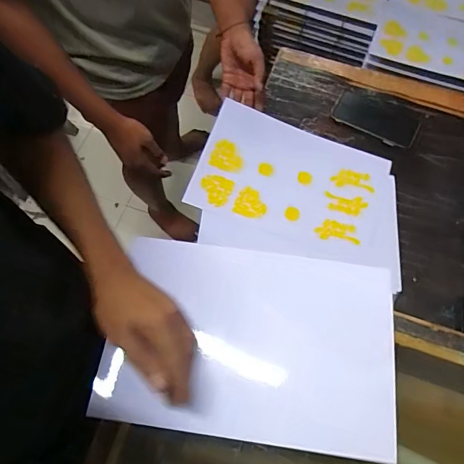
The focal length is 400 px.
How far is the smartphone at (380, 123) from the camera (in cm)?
76.8
